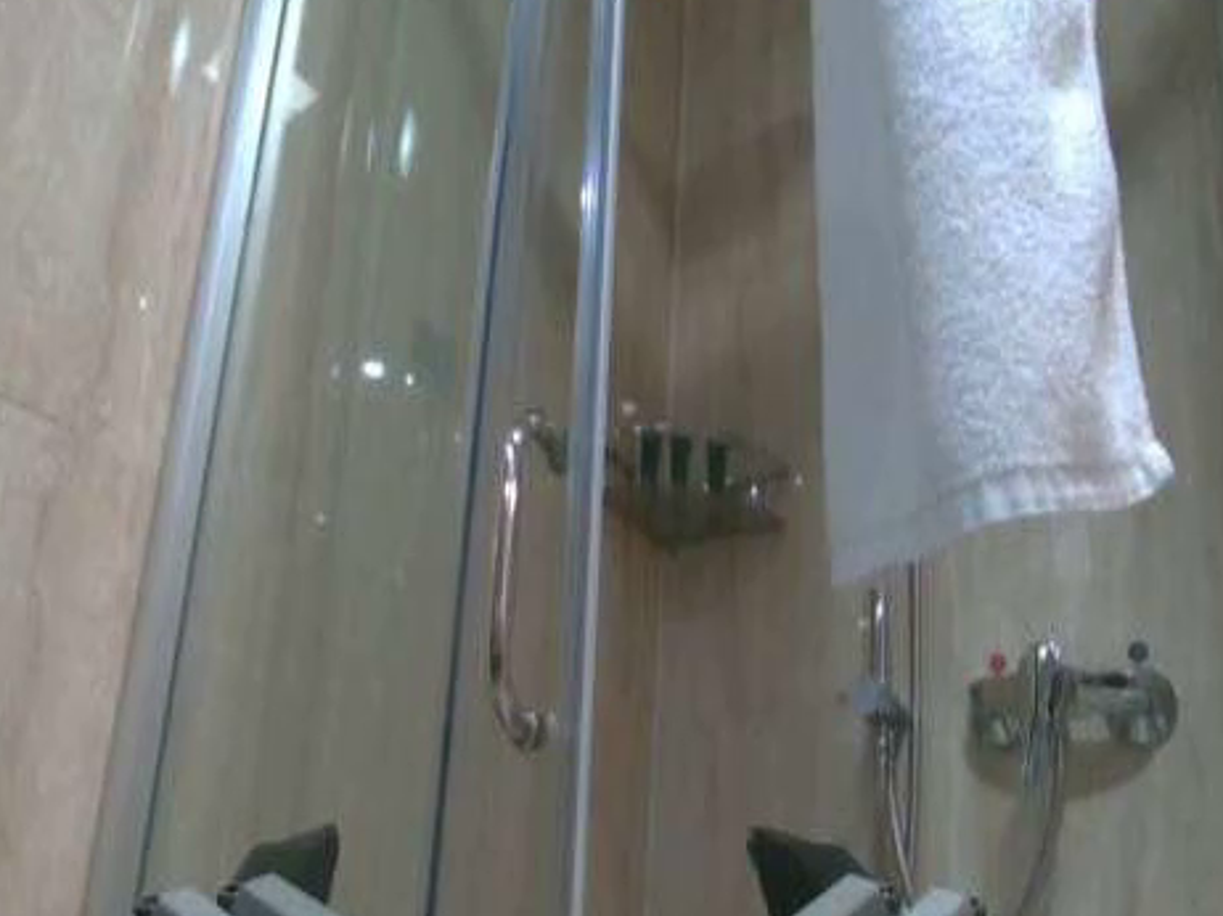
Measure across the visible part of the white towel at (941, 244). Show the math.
Actual span ≈ 13.3 cm
Opposite edges: (823, 250), (1119, 236)
Span in the image = √((1119 − 823)² + (250 − 236)²) = 296 px
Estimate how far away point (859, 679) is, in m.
1.239
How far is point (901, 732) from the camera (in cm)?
117.1
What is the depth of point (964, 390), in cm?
33.9
